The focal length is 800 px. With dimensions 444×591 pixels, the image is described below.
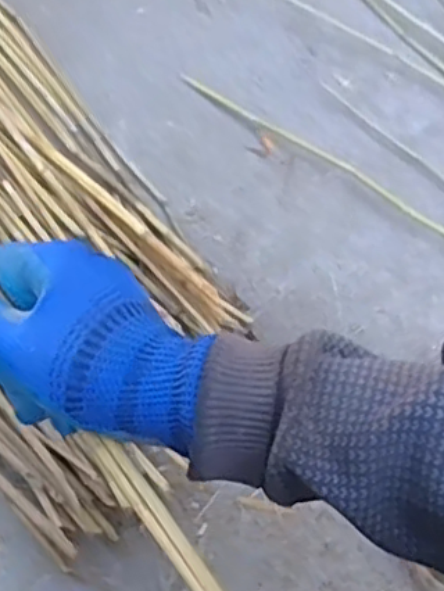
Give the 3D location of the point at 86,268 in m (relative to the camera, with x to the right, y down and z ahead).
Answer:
(-0.059, -0.010, 0.355)

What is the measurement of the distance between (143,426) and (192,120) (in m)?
0.753

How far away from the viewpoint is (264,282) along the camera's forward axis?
3.224 ft

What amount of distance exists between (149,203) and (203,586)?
708 mm

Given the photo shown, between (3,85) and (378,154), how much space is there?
461 millimetres

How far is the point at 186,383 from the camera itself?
32.3 cm

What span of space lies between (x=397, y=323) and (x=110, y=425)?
2.239 ft

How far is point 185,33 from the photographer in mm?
1078

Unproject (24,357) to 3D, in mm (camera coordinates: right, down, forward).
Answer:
(-83, 27, 336)

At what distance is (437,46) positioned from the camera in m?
1.065

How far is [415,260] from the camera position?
980mm

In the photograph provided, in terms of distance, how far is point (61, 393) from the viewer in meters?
0.333

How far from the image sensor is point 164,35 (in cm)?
107.7

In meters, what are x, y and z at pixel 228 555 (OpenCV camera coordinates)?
(0.007, 0.284, 0.836)

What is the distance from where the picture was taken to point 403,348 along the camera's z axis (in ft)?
3.103

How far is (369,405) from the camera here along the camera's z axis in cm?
31.0
